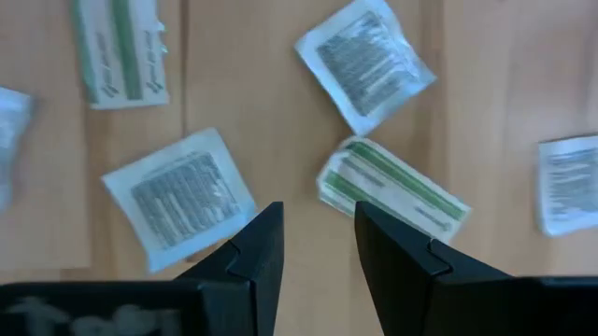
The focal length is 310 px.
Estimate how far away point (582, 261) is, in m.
0.194
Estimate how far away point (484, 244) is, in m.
0.180
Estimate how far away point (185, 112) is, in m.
0.145
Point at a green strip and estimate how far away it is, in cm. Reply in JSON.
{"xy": [362, 149], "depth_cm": 16.1}
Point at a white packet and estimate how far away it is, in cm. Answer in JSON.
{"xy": [356, 51], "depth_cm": 15.4}
